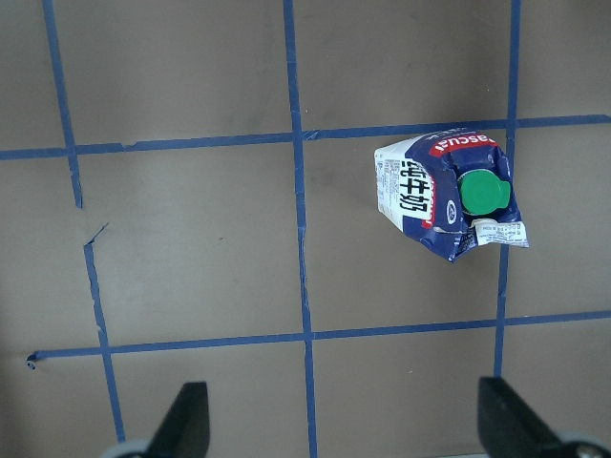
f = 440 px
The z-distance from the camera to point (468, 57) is nineteen inches.
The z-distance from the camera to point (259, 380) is twenty-two inches.
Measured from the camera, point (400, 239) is twenty inches away.
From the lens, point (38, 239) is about twenty inches away.
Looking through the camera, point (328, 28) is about eighteen inches away.
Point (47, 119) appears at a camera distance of nineteen inches.
